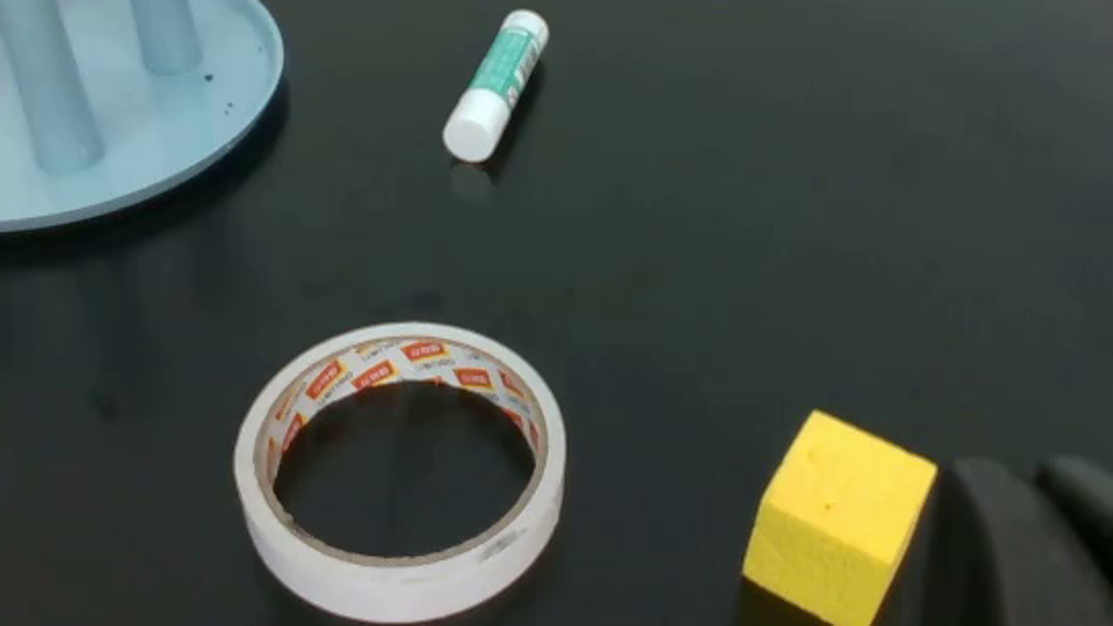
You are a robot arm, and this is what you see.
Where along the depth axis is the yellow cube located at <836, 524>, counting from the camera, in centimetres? 31.0 cm
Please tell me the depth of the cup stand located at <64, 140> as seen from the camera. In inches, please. 18.3 in
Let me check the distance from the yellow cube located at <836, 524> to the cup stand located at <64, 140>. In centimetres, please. 30.9 cm
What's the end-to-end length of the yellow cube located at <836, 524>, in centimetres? 5.0 cm
